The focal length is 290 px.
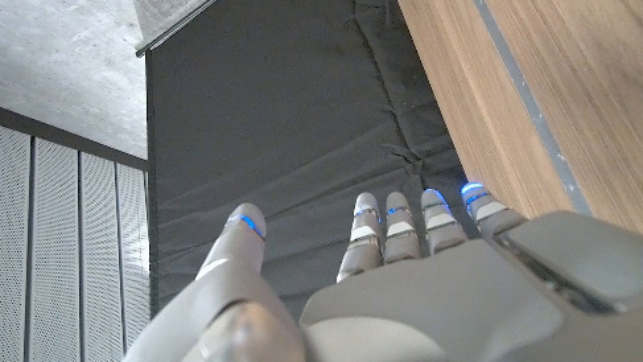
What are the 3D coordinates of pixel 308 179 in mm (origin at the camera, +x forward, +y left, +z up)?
(722, 33, 4)

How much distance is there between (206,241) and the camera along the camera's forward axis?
799mm

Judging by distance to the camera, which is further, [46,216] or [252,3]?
[46,216]

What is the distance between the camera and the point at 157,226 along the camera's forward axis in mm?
877

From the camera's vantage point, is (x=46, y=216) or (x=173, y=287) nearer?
(x=173, y=287)

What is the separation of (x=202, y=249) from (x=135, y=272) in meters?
1.10

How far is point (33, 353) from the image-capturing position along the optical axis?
1.11 metres

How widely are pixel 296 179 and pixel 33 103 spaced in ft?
4.32

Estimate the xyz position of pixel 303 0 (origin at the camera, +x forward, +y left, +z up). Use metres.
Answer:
(0.842, 0.053, 0.471)

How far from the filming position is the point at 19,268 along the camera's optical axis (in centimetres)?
114.3

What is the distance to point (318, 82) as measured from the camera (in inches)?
29.97

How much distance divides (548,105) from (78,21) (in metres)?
1.33

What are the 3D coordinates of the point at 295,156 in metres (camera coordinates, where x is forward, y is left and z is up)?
(0.750, 0.068, 0.057)

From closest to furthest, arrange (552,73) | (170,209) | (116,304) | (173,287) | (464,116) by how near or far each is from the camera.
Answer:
(552,73)
(464,116)
(173,287)
(170,209)
(116,304)

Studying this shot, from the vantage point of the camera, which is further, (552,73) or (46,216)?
(46,216)

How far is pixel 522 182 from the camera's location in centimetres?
30.3

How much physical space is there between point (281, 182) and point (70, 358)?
1.26 meters

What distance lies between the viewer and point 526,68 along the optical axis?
240mm

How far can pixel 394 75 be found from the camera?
674 millimetres

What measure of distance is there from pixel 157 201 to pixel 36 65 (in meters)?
0.75

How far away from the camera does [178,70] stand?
3.317ft

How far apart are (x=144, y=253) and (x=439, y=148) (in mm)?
1731

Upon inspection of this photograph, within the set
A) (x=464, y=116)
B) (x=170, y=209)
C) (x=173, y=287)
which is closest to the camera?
(x=464, y=116)
